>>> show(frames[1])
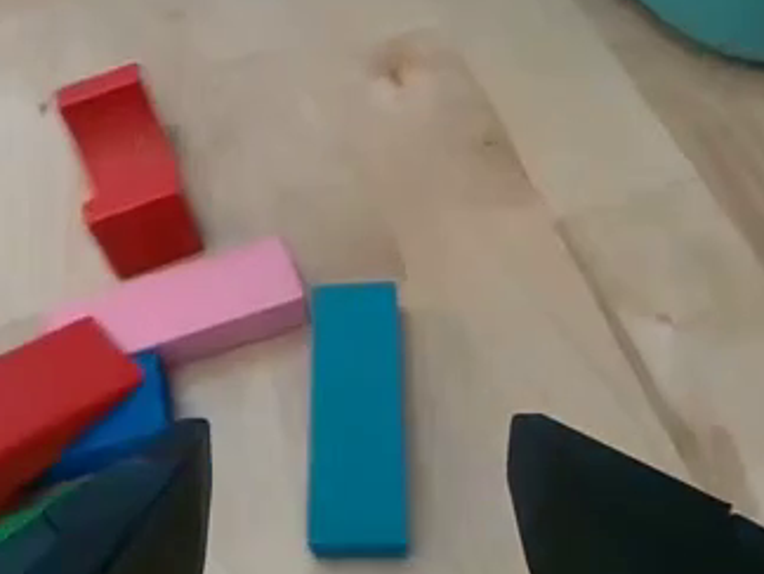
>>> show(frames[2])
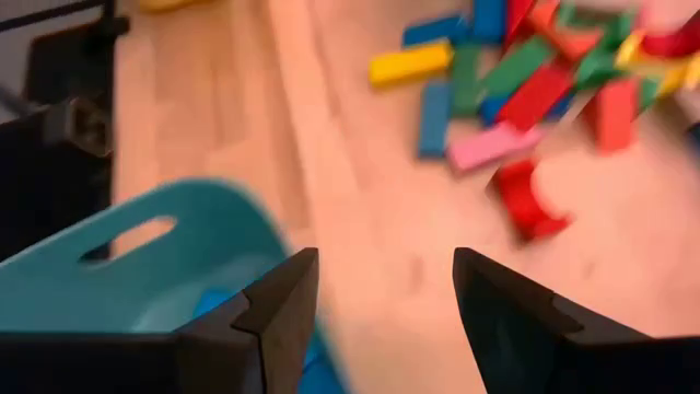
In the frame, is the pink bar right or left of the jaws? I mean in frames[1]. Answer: left
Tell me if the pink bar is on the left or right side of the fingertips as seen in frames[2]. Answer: right
